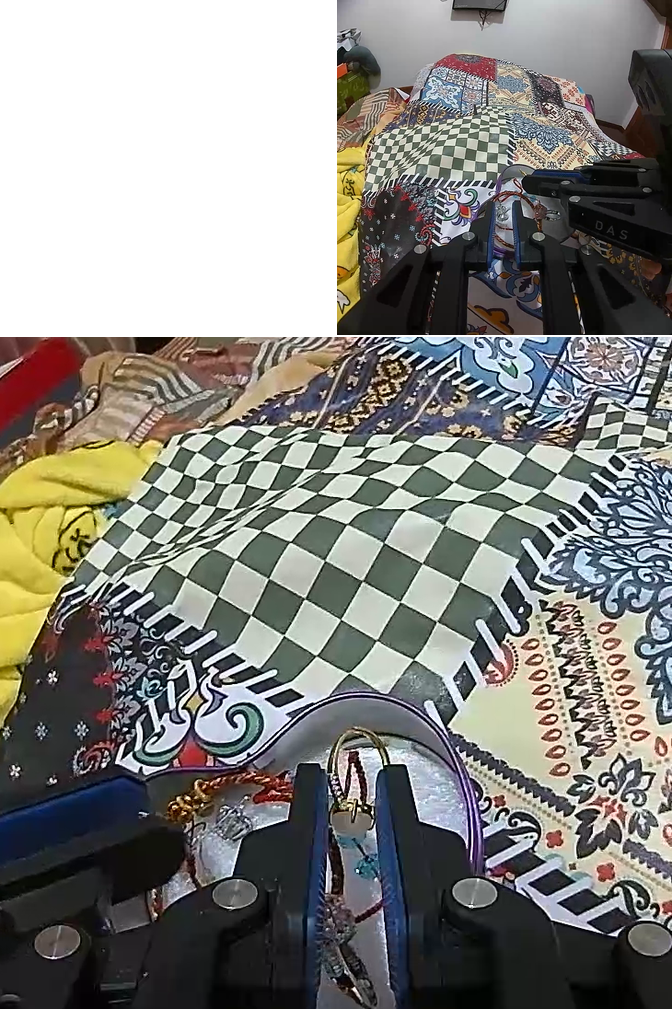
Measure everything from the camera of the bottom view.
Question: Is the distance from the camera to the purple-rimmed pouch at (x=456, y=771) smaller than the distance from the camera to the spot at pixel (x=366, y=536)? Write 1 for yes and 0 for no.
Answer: 1

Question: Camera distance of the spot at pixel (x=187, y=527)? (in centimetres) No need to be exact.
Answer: 28cm

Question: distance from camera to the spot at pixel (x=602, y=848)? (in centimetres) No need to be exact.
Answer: 13cm

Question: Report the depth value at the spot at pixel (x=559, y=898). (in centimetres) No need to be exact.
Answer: 14cm

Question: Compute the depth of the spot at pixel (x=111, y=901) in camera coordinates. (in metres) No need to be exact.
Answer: 0.10m

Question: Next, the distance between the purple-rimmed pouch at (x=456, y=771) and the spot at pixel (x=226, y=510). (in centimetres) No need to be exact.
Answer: 19cm

